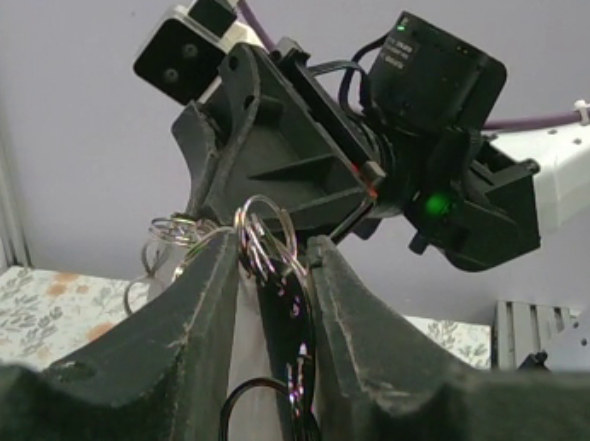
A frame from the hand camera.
**For this image, is the surface at column 577, row 297 less than 200 centimetres away from the camera? Write 1 for yes and 0 for no.**
1

**Tell me how much more distant the surface at column 353, row 45 is than the surface at column 587, row 346.**
Approximately 25.0 centimetres.

**closer to camera: the surface at column 451, row 171 or the surface at column 174, row 424?**
The surface at column 174, row 424 sits closer.

**how far away is the surface at column 271, row 176 from the camera in this shot**
26.7 centimetres, roughly.

**Please estimate how far the surface at column 174, row 424 lies from the surface at column 353, row 45.**
It comes to 76.7 centimetres.

**Please report the distance between the lens and the surface at column 464, row 169.**
Around 36.3 centimetres.

